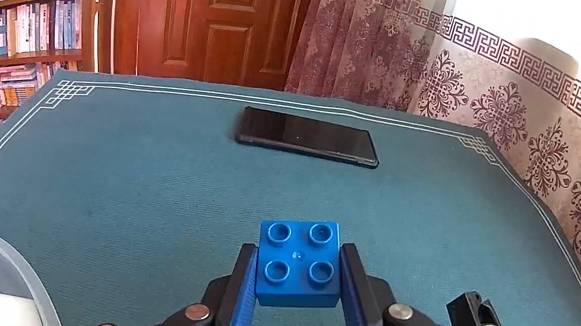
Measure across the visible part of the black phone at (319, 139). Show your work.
Physical size ≈ 16.7 cm
Edges: (236, 123), (375, 150)
Size in the image = sqrt((375 - 236)^2 + (150 - 123)^2) = 142 px
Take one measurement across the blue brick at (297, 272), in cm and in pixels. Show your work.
Physical size ≈ 3.3 cm
Edges: (297, 221), (297, 307)
Size in the image = 307 - 221 = 86 px
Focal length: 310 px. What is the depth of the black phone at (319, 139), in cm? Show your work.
Distance from the camera = focal length * physical size / size in the image = 310 * 16.7 / 142 = 36.5 cm
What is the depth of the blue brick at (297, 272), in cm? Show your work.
Distance from the camera = focal length * physical size / size in the image = 310 * 3.3 / 86 = 11.9 cm
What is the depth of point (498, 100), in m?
0.495
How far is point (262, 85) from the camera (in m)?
1.280
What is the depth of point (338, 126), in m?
0.392
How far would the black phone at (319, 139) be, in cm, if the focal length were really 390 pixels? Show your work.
Distance from the camera = focal length * physical size / size in the image = 390 * 16.7 / 142 = 45.9 cm
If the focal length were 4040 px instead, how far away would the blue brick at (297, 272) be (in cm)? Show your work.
Distance from the camera = focal length * physical size / size in the image = 4040 * 3.3 / 86 = 155.0 cm
